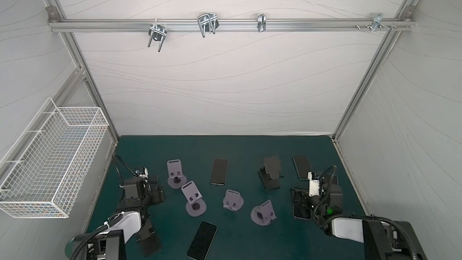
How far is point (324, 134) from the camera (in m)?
1.276
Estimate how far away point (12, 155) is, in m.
0.634
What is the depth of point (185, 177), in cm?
107.7
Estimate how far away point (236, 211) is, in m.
0.949
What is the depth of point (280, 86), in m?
1.035
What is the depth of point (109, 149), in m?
1.221
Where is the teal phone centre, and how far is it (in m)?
(198, 250), 0.880 m
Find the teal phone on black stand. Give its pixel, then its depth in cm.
(155, 191), 84.6 cm
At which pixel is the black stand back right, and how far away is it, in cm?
(270, 176), 99.2 cm
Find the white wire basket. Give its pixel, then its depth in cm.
(42, 175), 69.2 cm
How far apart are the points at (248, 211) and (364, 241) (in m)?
0.485
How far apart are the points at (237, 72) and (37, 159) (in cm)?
77.5
